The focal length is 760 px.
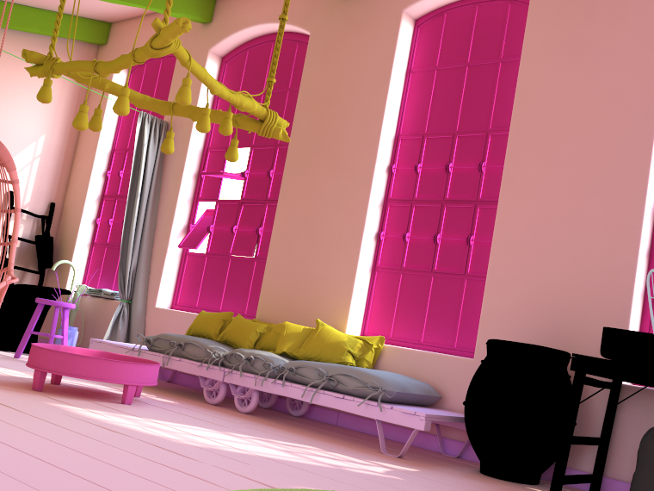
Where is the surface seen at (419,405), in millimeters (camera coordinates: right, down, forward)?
(661, 1141, 5403)

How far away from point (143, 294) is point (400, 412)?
13.5 ft

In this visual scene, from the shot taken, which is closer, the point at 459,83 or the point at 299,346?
the point at 299,346

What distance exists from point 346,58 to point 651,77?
9.32 ft

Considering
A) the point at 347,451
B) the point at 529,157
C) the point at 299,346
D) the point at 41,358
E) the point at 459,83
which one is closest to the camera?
the point at 347,451

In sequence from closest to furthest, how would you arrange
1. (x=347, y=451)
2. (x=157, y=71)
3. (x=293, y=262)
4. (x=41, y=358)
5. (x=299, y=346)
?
1. (x=347, y=451)
2. (x=41, y=358)
3. (x=299, y=346)
4. (x=293, y=262)
5. (x=157, y=71)

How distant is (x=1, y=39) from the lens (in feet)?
29.6

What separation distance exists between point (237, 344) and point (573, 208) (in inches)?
115

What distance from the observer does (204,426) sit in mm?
4710

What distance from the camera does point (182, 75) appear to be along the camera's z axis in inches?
338

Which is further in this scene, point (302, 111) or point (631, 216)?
point (302, 111)

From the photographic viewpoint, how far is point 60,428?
3768 mm

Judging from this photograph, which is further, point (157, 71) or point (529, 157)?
point (157, 71)

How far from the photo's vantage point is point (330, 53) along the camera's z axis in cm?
714

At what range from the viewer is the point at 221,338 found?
6.55 m

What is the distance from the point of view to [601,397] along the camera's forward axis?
4809 millimetres

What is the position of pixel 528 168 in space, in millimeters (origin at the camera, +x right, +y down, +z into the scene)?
(1472, -562, 5513)

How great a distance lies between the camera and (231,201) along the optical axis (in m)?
7.92

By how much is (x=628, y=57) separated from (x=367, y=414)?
3022 mm

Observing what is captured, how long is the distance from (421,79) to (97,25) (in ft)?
16.2

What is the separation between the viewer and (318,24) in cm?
732

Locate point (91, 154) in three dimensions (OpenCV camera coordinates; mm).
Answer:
(-2858, -1102, 9478)

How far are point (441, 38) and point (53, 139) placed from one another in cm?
524
